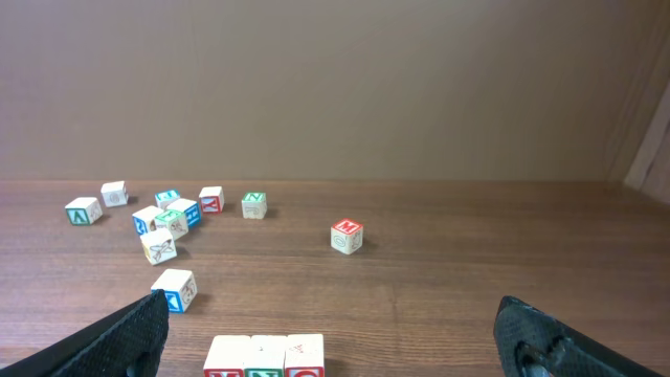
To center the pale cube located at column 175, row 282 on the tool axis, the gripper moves 15.8 cm to the left and 15.6 cm down.
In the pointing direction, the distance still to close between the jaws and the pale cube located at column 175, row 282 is 19.5 cm.
